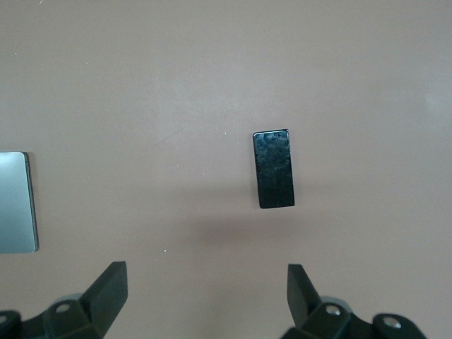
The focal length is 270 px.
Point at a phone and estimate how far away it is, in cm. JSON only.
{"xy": [272, 146], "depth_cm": 54.9}
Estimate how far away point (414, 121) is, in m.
0.554
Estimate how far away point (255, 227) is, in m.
0.577
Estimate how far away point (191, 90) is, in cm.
54.6
